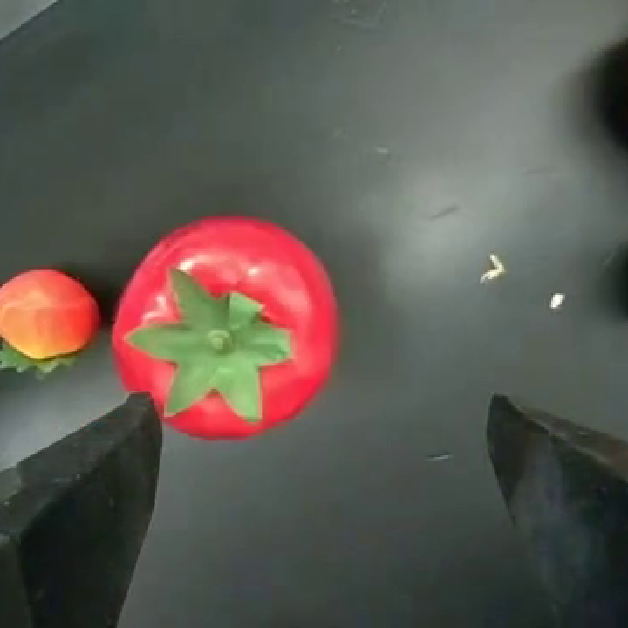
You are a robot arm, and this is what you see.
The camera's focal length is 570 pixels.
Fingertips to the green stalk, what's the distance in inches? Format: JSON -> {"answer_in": 2.1}
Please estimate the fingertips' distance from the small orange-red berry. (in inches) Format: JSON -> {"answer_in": 4.4}
